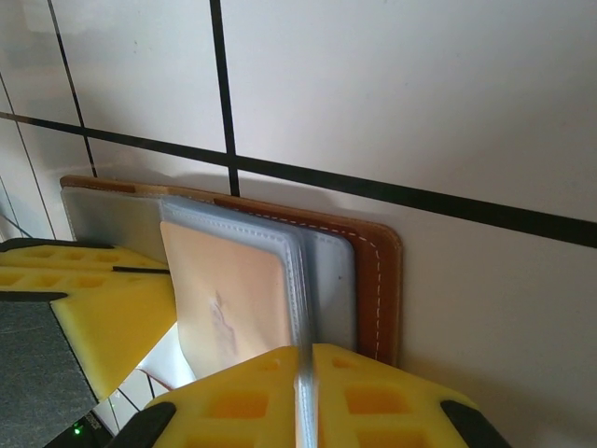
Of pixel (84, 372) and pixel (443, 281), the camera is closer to pixel (443, 281).
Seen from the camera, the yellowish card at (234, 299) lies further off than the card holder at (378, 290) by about 0.020 meters.
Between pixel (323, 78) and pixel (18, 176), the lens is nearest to pixel (323, 78).
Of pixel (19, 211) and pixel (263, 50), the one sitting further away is pixel (19, 211).
